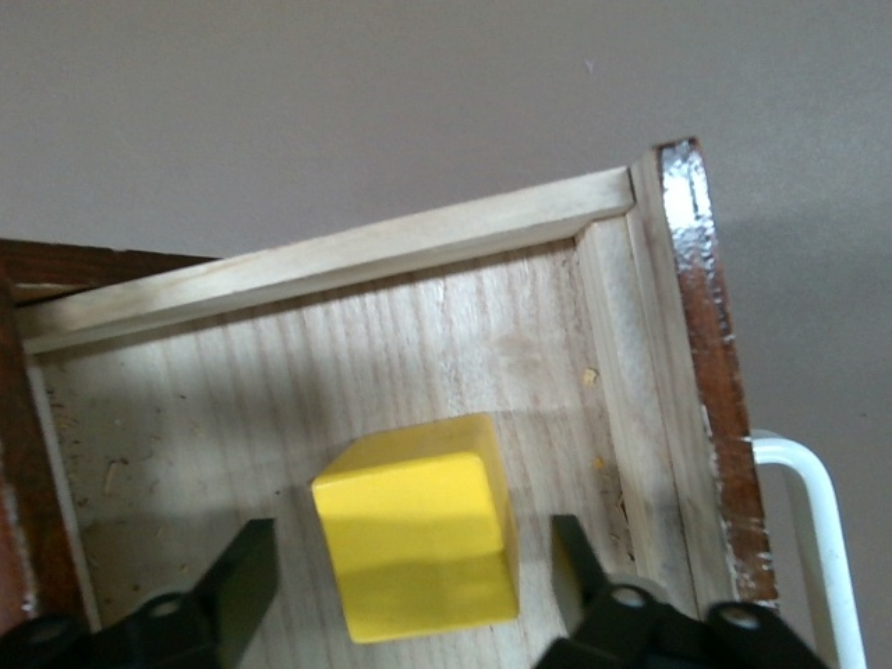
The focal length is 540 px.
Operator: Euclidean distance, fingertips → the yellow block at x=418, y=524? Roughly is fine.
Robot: 25 mm
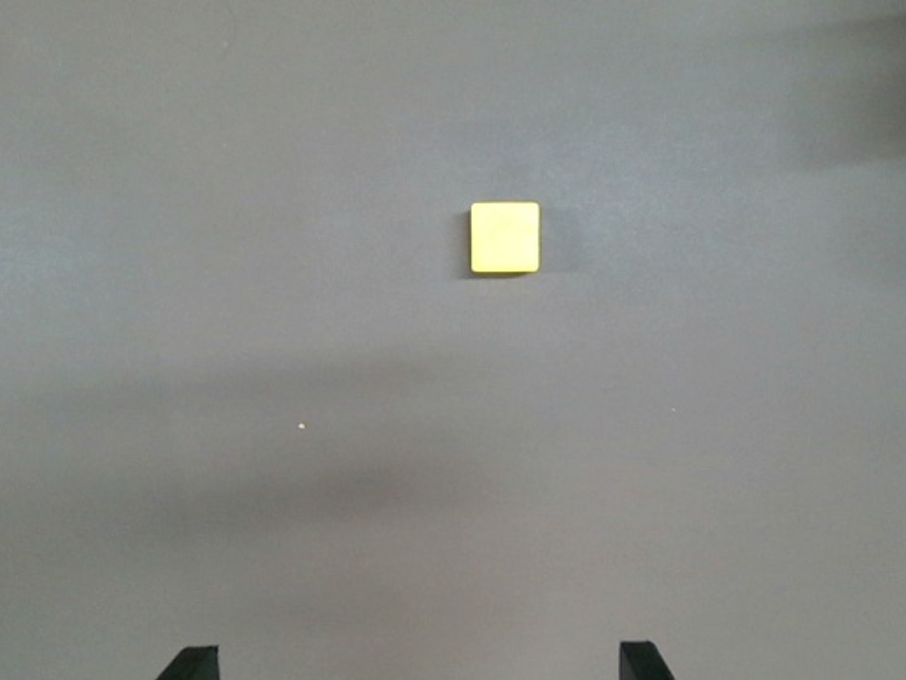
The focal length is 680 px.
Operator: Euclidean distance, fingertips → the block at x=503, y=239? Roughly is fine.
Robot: 389 mm
